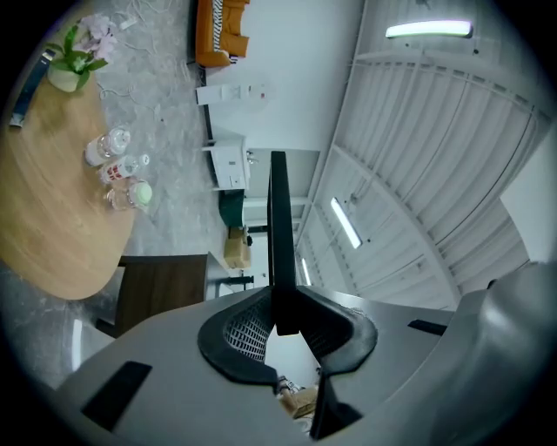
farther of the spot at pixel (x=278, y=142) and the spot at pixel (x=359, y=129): the spot at pixel (x=278, y=142)
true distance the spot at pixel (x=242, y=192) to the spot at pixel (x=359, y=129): 9.5 ft
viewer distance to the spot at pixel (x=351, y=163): 7.1 ft
